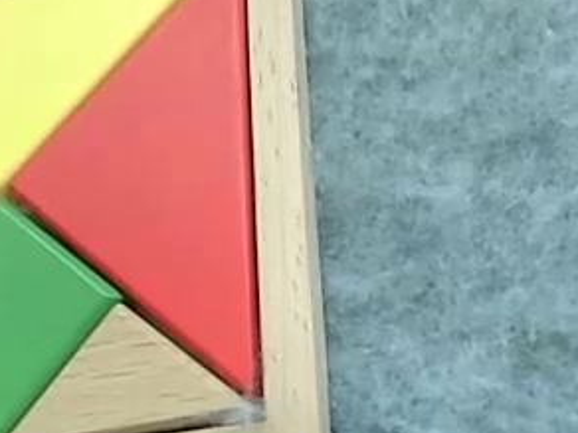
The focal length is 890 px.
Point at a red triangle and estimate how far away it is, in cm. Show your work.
Location: (141, 180)
Edges: (14, 178), (251, 169)
Size in pixels = √((251 − 14)² + (178 − 169)²) = 237 px
Physical size ≈ 4.6 cm
Depth = focal length × physical size / size in pixels = 890 × 4.6 / 237 = 17.3 cm
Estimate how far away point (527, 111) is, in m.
0.164
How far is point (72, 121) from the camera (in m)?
0.170
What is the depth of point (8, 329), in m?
0.159
